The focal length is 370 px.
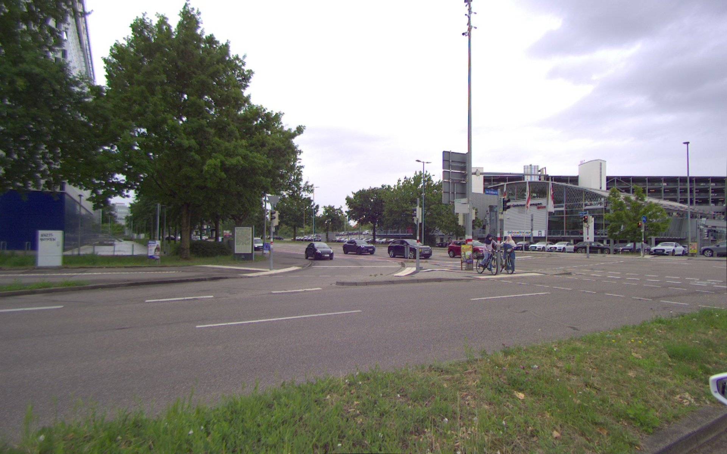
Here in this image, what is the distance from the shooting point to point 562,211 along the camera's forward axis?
61886 mm

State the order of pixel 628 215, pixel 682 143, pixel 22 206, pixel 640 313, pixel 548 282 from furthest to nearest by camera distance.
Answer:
1. pixel 628 215
2. pixel 682 143
3. pixel 22 206
4. pixel 548 282
5. pixel 640 313

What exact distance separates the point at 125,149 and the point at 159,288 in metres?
12.0

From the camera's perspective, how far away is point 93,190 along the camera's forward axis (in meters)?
21.4

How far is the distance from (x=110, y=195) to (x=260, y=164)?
29.6 feet

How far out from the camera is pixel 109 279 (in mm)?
11828

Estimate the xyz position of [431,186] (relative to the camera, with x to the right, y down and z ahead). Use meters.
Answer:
(11.10, -7.08, 63.40)

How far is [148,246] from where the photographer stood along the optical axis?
60.8 feet

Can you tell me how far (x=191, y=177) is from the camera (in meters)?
22.1

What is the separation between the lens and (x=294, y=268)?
63.4ft

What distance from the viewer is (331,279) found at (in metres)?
12.5

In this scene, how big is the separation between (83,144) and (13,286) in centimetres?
1217

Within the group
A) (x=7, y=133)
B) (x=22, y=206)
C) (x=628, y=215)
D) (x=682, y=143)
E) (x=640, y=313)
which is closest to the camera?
(x=640, y=313)

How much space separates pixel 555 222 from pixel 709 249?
97.5 ft

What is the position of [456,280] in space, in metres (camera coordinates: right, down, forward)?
(2.92, 1.61, 12.15)

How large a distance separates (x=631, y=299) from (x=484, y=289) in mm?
3414

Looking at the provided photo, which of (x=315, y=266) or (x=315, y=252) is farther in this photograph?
(x=315, y=252)

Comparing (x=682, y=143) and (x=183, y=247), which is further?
(x=682, y=143)

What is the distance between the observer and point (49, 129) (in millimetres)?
21285

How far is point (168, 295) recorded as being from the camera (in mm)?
8958

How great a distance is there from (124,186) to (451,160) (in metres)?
21.0

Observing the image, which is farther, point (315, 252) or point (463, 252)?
point (315, 252)

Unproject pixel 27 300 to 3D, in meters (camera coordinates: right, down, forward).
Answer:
(-7.61, 1.52, 8.37)
